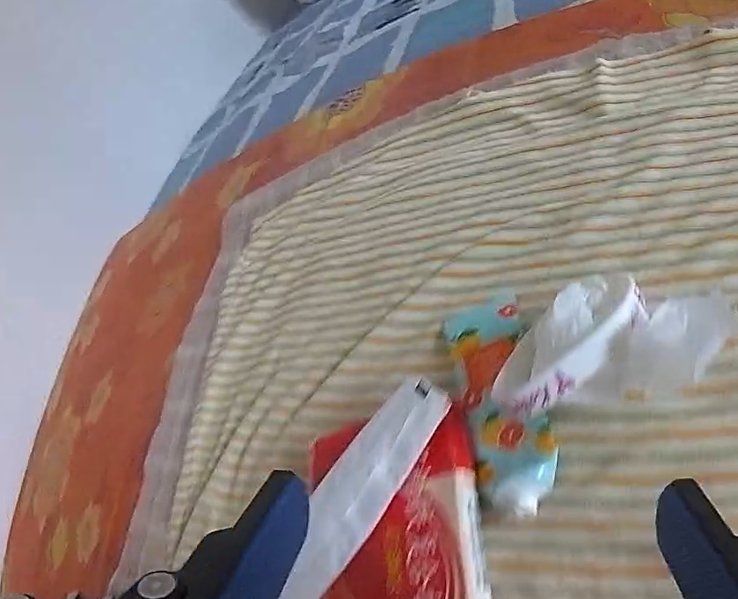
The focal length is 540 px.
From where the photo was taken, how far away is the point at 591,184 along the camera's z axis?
0.260 m

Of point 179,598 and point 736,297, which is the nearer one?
point 179,598

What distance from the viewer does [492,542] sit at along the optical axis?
0.192 metres

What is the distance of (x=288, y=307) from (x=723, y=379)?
0.268m

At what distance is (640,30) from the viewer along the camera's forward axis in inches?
13.26

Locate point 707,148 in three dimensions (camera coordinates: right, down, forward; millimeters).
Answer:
(166, -80, 226)

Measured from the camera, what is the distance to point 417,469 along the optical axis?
0.209 m

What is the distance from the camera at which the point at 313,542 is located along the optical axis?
0.207 m

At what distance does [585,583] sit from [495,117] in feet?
0.928

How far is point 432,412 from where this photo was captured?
20.3cm

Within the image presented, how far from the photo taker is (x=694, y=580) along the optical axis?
75mm

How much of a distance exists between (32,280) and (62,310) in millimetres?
78

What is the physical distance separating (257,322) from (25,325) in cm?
63.3

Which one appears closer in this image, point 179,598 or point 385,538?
point 179,598

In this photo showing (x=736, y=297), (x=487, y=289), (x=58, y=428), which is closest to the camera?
(x=736, y=297)

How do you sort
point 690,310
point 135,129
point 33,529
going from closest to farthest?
point 690,310
point 33,529
point 135,129

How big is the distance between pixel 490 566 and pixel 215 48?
4.155ft

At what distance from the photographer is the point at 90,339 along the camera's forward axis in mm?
718

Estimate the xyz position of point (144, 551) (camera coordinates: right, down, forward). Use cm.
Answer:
(-17.0, 17.5, 33.8)

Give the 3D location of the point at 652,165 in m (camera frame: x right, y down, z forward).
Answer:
(0.140, -0.070, 0.241)

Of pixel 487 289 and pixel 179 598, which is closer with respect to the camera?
pixel 179 598

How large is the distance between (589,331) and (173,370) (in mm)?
360

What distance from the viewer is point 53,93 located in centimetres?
83.9
